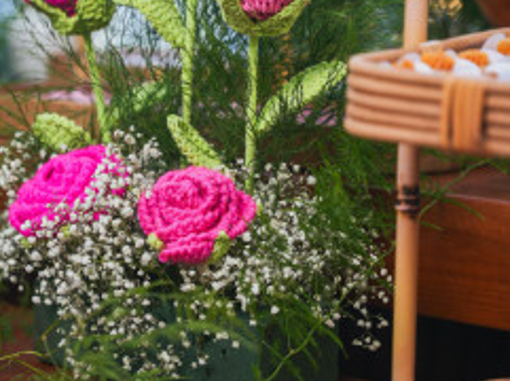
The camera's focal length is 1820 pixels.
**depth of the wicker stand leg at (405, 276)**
Roughly 1.011 m.

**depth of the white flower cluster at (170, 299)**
Roughly 1.117 m.

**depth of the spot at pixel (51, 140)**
Roughly 1.189 m.

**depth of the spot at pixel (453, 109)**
Roughly 0.868 m.

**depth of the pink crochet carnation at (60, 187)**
Roughly 1.131 m.

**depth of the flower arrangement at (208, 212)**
Roughly 1.069 m.

